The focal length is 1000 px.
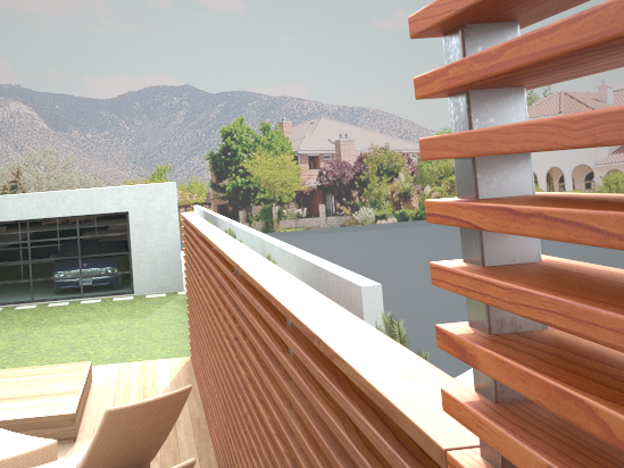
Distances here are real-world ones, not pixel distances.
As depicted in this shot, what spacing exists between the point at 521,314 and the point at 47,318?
22.0 meters

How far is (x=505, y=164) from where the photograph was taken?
51.5 inches

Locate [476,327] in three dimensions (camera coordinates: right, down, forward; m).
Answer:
(0.21, 0.12, 1.36)

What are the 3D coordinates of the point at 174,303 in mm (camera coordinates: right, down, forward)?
(-3165, 1589, 23279)

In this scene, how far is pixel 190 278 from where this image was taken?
10.4 metres

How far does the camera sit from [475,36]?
129 cm

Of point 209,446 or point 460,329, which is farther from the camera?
point 209,446

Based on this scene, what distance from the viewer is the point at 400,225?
54606 millimetres

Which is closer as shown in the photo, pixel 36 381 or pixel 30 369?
pixel 36 381

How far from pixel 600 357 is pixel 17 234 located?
25.5 m

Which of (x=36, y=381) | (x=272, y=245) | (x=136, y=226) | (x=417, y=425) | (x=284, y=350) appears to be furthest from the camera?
(x=136, y=226)

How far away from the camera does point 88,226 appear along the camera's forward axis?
25.6 m

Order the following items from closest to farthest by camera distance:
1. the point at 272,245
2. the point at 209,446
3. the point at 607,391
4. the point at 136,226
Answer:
the point at 607,391 < the point at 209,446 < the point at 272,245 < the point at 136,226

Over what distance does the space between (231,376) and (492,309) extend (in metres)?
4.36

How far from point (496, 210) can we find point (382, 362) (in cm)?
99

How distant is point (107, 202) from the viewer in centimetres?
2555

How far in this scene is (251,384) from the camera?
4.49 metres

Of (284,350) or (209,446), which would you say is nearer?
(284,350)

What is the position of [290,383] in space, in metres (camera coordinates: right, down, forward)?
(-0.07, 0.46, 3.20)

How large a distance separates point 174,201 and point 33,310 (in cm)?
448

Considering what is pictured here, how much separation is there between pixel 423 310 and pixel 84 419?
14.3 m

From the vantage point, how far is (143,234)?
25.7 m

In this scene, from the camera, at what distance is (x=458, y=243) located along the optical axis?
40281 millimetres
